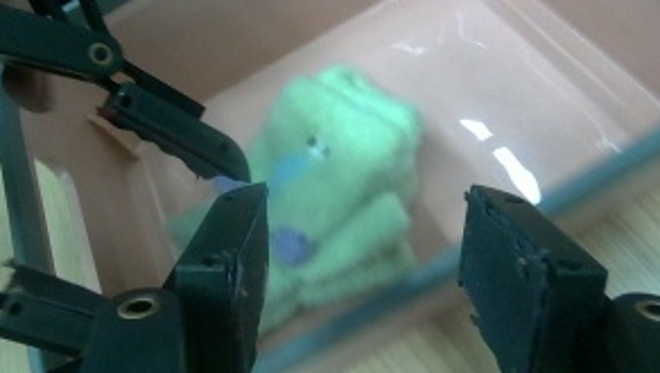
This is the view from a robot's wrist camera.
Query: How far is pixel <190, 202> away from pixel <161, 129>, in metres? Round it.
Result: Around 0.14 meters.
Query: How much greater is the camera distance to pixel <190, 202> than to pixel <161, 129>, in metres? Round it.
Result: Around 0.13 meters.
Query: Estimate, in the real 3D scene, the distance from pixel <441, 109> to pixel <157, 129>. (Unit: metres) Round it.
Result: Around 0.16 meters.
